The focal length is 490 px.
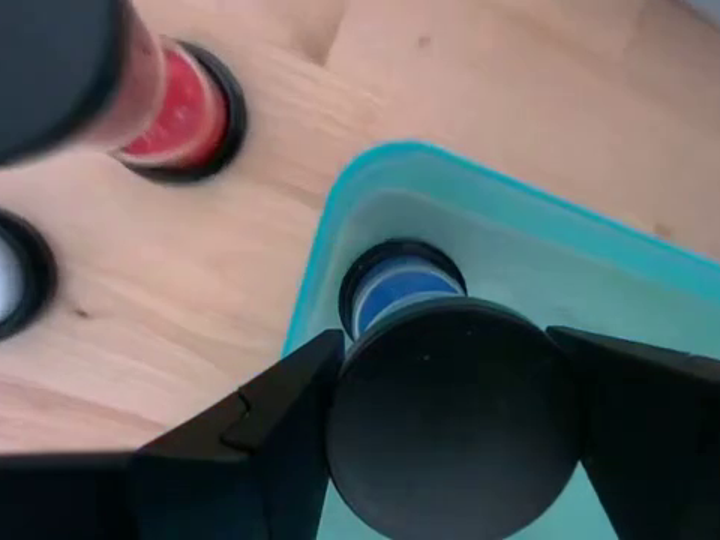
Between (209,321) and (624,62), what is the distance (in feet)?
0.60

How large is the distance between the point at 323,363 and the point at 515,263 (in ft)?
0.39

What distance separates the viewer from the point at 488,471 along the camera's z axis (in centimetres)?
8.2

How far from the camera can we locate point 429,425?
8.1 cm

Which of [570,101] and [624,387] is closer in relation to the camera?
[624,387]

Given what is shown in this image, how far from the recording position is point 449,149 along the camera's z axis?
0.18 m

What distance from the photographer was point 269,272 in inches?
7.04

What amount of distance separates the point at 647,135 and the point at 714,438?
0.16 meters

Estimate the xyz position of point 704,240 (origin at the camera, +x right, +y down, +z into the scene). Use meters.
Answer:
(0.141, -0.012, 0.186)

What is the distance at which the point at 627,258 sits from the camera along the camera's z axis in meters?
0.19

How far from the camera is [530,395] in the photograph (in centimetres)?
8.0

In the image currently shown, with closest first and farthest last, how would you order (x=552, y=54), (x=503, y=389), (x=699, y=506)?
(x=699, y=506)
(x=503, y=389)
(x=552, y=54)

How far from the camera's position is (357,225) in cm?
17.8

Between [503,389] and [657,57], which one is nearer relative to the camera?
[503,389]

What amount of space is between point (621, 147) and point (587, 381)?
0.429 feet

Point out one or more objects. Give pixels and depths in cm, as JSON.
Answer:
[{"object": "red-sand timer", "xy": [183, 105], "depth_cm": 14.6}, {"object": "teal tray", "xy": [378, 168], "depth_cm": 17.5}]

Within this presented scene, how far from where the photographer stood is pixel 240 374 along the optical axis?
18.4 cm

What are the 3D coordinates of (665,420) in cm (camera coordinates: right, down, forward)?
(4.3, 2.1, 6.4)
